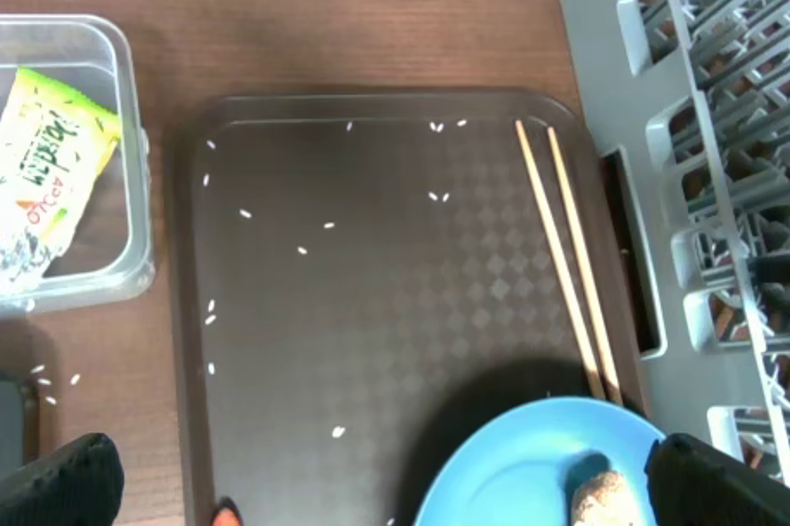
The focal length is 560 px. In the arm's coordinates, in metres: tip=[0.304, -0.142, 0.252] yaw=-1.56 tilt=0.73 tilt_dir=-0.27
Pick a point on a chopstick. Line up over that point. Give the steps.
Chopstick: at (525, 142)
Going straight down, the gripper lands at: (282, 419)
Offset right in the picture ≈ 0.164 m
Offset up in the picture ≈ 0.197 m
Picture right, in the arm's axes = (cos(yaw), sin(yaw)) = (cos(-1.56), sin(-1.56)) = (0.011, -1.000)
Picture up, in the arm's axes = (-sin(yaw), cos(yaw)) = (1.000, 0.011)
Move = offset right × picture right + offset up × picture up = 0.164 × (0.011, -1.000) + 0.197 × (1.000, 0.011) = (0.199, -0.162) m
Target = tip + move = (0.304, -0.142) + (0.199, -0.162) = (0.503, -0.304) m
Distance to move = √(0.199² + (-0.162)²) = 0.257 m
Lined up before the move (within 0.02 m)? 0.257 ≥ 0.02, so no
